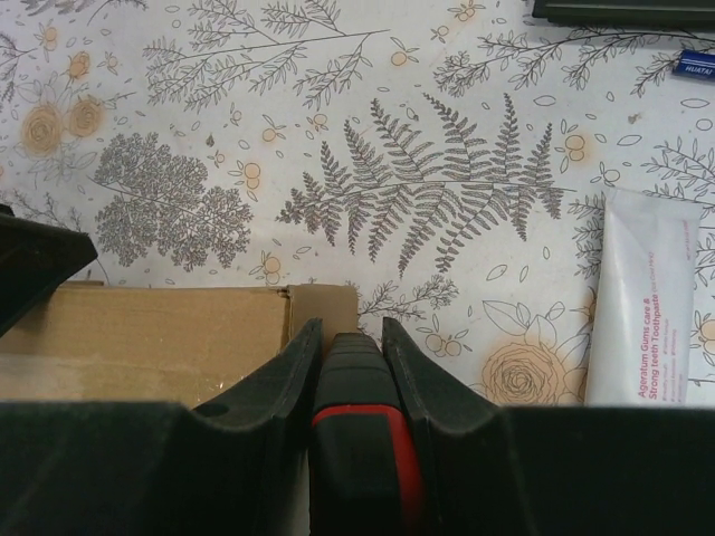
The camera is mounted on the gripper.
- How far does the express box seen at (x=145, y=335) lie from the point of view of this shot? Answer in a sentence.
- That's 0.174 meters.
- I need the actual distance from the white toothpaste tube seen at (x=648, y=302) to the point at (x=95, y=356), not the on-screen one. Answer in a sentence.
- My estimate is 0.237 meters.
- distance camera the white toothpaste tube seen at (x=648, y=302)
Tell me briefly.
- Roughly 0.190 meters.
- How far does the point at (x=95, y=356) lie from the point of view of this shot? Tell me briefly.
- 0.179 meters from the camera.
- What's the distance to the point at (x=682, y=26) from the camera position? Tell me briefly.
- Roughly 0.202 meters.
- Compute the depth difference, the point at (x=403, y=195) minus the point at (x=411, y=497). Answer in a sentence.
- The gap is 0.178 meters.
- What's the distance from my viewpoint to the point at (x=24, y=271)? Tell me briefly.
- Roughly 0.178 meters.
